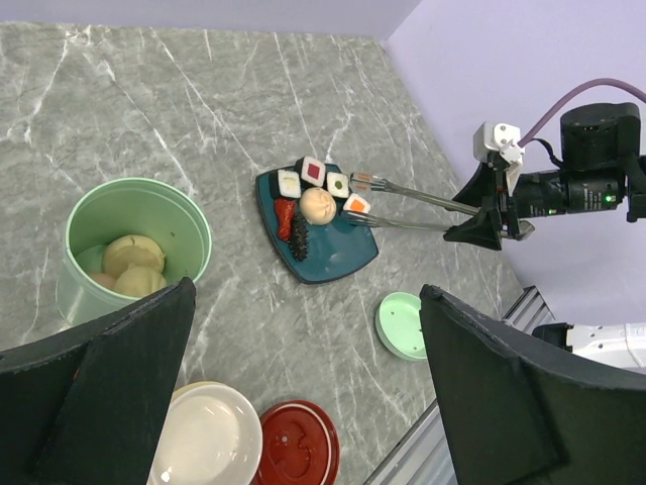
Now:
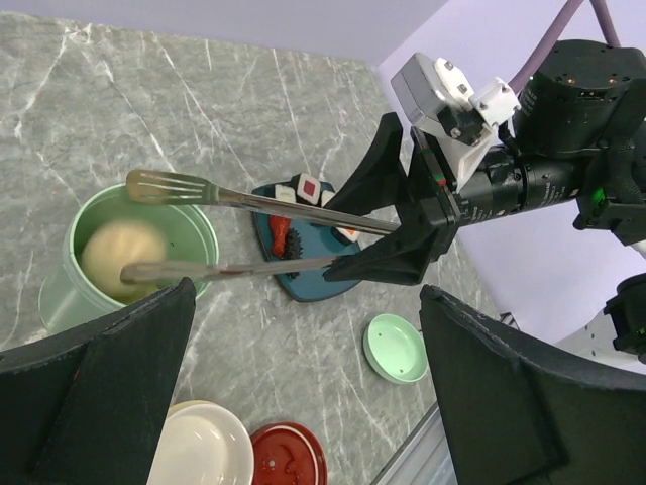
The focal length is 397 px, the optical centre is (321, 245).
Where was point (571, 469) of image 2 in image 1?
on the gripper
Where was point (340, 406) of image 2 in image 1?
[353, 384]
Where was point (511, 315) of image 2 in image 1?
[535, 288]
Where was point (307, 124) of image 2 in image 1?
[312, 106]
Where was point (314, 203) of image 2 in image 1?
[320, 186]
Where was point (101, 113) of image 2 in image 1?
[105, 112]
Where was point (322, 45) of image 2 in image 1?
[325, 24]
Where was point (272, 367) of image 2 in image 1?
[282, 348]
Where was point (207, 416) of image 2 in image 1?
[218, 396]
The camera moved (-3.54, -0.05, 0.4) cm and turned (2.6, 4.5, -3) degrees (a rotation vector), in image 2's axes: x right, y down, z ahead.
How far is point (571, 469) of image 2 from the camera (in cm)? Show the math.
Match in image 1: it moves with the camera, so can't triangulate
Depth ≈ 6.3 cm
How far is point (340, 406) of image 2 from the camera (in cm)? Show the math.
Match in image 1: (353, 384)
Lens distortion: small
With the camera's turn undone = (353, 384) rotated by (-2.6, -4.5, 3) degrees = (314, 405)
Shift in x = 314 - 340 = -26 px
Pixels from centre = 314 - 321 = -7 px
Depth = (focal length × move right - pixels from centre × move ahead) / shift = (397 × (-3.54) - (-7) × 0.4) / (-26) = (-1405.38 - (-2.8)) / (-26) = -1402.58 / (-26) = 53.9 cm
